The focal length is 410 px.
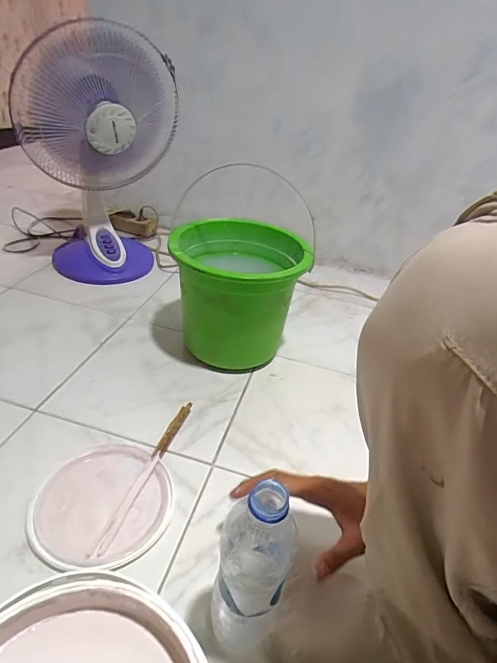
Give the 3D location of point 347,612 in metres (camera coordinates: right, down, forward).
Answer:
(0.106, 0.300, 0.443)

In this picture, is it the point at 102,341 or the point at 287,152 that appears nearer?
the point at 102,341

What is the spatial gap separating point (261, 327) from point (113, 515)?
385 mm

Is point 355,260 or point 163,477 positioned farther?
point 355,260

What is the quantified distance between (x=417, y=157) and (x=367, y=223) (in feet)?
0.670

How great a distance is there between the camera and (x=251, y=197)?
48.34 inches

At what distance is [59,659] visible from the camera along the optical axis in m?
0.289

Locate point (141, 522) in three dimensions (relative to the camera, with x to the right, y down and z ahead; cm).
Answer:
(-13.6, 24.4, 52.9)

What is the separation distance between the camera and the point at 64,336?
2.754 ft

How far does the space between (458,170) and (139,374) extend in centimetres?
92.5

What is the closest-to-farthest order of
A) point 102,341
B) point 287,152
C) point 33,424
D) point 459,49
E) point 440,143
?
point 33,424 < point 102,341 < point 459,49 < point 440,143 < point 287,152

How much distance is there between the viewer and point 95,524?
51.9cm

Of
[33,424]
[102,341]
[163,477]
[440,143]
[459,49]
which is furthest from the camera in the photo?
[440,143]

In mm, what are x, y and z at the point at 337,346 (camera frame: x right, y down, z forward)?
(196, 33, 914)

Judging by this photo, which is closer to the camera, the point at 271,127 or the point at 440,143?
the point at 440,143

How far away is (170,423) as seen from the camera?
0.651 meters

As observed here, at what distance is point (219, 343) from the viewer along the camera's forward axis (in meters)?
0.749

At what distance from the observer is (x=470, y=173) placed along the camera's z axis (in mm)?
1041

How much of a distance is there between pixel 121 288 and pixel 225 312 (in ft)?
1.396

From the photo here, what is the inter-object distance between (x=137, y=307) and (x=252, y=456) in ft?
1.560

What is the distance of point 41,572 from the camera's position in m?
0.468

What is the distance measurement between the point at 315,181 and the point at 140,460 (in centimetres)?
87.4

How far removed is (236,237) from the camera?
0.850 metres
